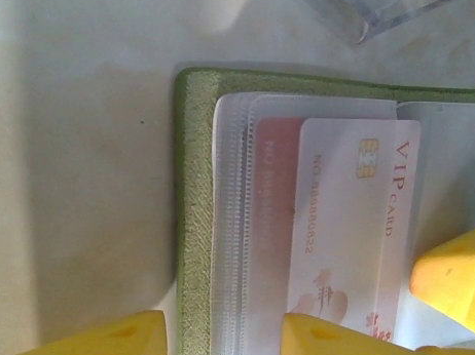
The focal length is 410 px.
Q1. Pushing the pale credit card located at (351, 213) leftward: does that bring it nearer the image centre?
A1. yes

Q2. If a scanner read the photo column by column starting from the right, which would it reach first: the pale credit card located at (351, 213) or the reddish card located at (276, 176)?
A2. the pale credit card

